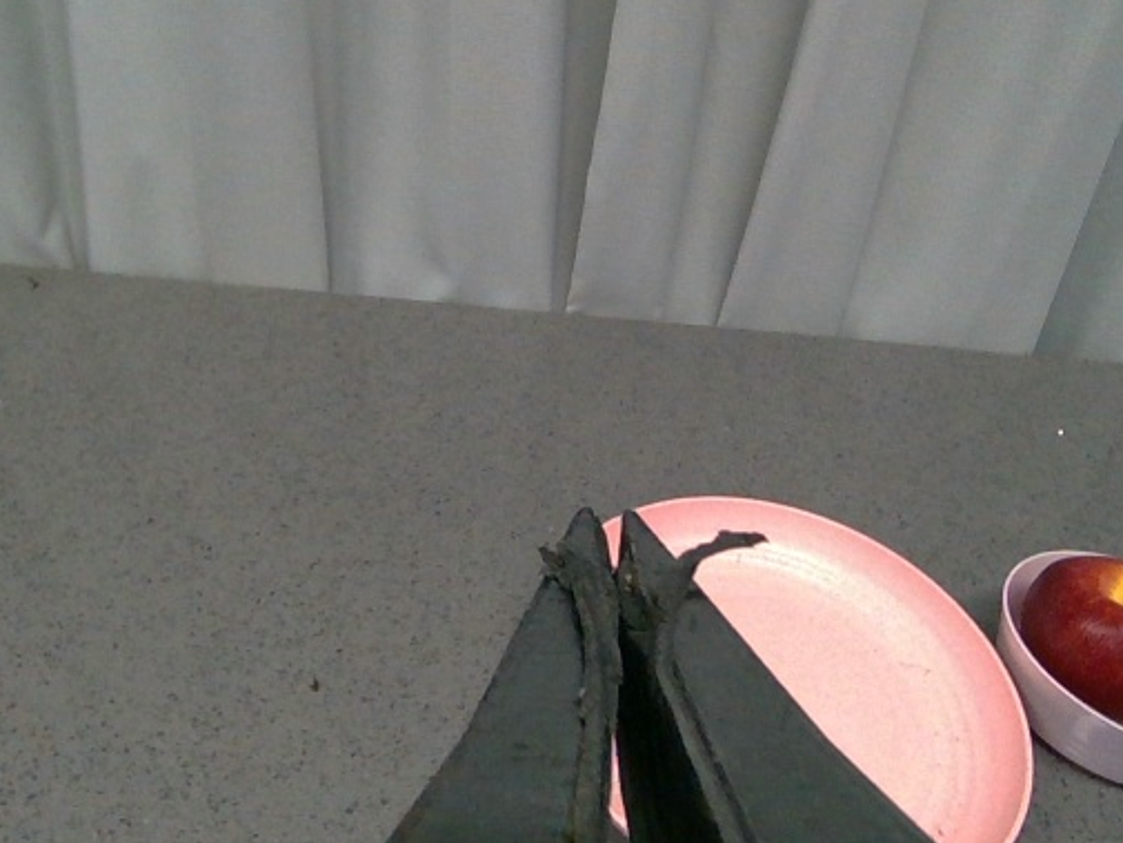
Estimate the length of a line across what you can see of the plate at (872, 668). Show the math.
True size ~ 20.3 cm
Edges: (719, 497), (1029, 807)
Size in the image = sqrt((1029 - 719)**2 + (807 - 497)**2) = 438 px
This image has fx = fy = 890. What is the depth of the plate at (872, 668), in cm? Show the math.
Distance = focal length * true size / size in the image = 890 * 20.3 / 438 = 41.2 cm
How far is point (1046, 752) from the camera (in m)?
0.41
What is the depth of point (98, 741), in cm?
38.7
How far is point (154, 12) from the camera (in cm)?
62.9
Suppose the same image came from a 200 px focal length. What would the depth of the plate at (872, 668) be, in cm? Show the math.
Distance = focal length * true size / size in the image = 200 * 20.3 / 438 = 9.3 cm
